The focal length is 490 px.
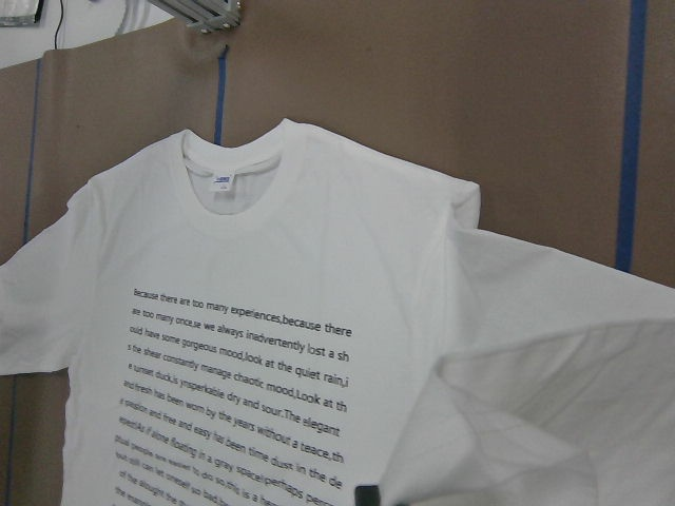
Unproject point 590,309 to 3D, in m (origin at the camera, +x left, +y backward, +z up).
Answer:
(-0.173, -0.335, -0.040)

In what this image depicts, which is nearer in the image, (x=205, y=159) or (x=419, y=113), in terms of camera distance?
(x=419, y=113)

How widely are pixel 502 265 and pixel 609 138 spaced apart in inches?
4.60

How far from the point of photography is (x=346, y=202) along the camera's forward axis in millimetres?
457

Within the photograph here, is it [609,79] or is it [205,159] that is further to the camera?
[205,159]

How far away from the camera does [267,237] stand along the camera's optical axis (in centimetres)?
50.4

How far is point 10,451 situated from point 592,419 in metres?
0.809

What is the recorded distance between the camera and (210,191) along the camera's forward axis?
0.549 metres

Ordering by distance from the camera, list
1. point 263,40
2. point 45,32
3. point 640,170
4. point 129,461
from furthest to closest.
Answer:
point 45,32 → point 129,461 → point 263,40 → point 640,170

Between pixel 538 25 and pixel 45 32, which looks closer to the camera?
pixel 538 25

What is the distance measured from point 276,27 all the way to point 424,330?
0.347m

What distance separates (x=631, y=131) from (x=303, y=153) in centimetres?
28.1

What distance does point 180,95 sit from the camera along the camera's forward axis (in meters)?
0.583

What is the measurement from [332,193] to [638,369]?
284mm

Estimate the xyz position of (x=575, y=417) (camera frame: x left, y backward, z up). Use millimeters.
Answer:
(-164, -339, -116)

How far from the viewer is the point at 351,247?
1.482 feet

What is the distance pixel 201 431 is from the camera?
53.1 cm

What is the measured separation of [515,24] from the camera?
1.268ft

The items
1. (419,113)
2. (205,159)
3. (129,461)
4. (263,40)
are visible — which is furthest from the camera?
(129,461)

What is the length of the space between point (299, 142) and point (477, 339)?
257mm

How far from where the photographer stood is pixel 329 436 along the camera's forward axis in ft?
1.471

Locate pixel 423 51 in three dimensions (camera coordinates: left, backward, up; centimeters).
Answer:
(-7.4, -42.6, 17.5)

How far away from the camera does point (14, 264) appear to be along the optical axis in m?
0.759
